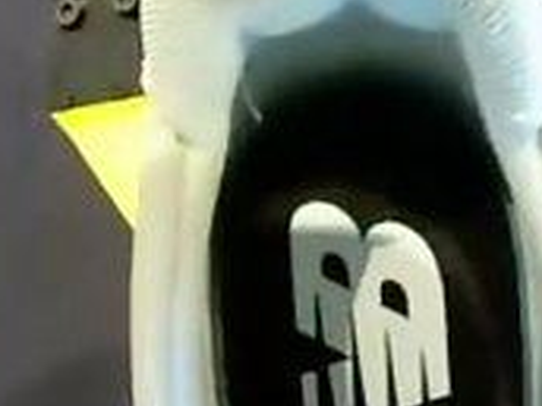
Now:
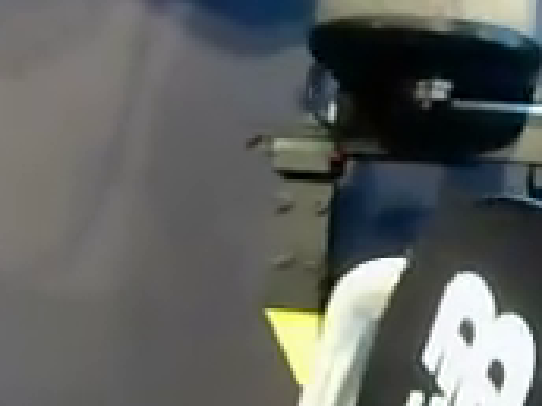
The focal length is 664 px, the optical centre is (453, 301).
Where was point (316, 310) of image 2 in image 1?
[134, 77]
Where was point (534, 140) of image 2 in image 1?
out of view
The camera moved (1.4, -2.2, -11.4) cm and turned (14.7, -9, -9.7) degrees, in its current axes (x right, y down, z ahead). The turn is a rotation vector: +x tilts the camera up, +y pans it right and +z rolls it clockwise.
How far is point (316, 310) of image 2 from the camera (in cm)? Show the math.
Match in image 1: (134, 77)
Lens distortion: too large to triangulate
Depth by eye ≈ 23.1 cm
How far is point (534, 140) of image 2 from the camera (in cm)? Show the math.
Match in image 1: out of view, so can't triangulate
Depth by eye ≈ 22.0 cm
